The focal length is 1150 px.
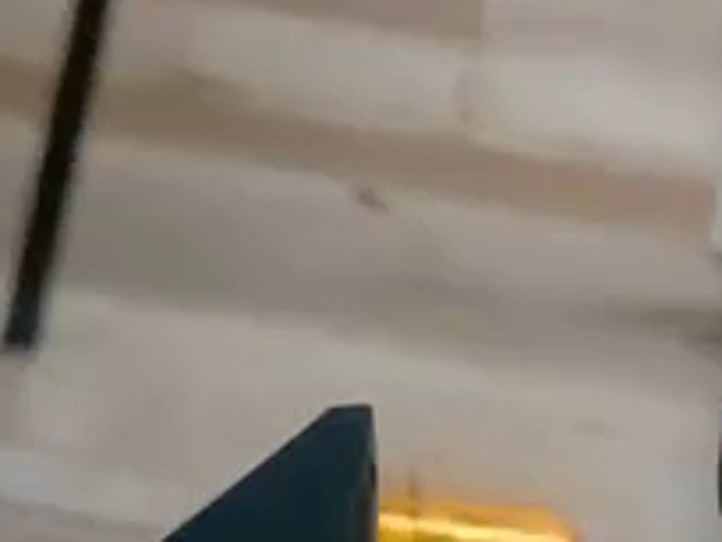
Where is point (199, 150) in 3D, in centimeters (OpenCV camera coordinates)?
(-4.5, -3.5, 33.3)

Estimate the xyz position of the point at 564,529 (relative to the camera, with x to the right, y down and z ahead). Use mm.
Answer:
(56, 70, 310)

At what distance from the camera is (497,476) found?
31.5 cm

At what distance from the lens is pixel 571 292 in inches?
12.57

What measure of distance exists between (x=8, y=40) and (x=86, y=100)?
3.0 centimetres

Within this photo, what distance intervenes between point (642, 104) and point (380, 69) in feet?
0.25

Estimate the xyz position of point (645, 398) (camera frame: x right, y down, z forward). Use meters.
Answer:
(0.080, 0.035, 0.313)

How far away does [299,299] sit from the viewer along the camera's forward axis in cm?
32.6

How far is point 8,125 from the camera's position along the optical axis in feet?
1.11

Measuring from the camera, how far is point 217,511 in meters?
0.08

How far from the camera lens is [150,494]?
12.74 inches

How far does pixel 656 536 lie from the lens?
1.014 ft

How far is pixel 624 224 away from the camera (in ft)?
1.05

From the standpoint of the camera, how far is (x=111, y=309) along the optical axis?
1.083 ft
